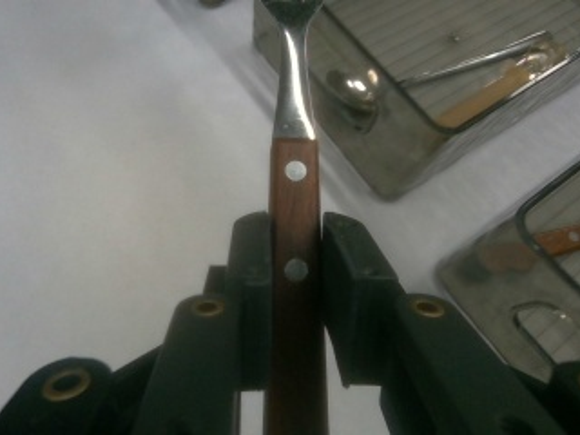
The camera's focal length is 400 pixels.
The distance from the camera to the point at 77,319 is 0.194 m.
Looking through the camera, the point at 568,203 is about 0.253 m away.
In this image, the depth of the point at 372,48 is roughly 0.283 m.
Of the point at 164,287 and the point at 222,35, the one sitting further away is the point at 222,35.
The camera sees the point at 352,339 at a depth of 0.073 m.
The point at 296,339 sits 0.083 m from the camera.
The 3D distance between the point at 77,319 and the point at 164,287 comes to 0.046 m.
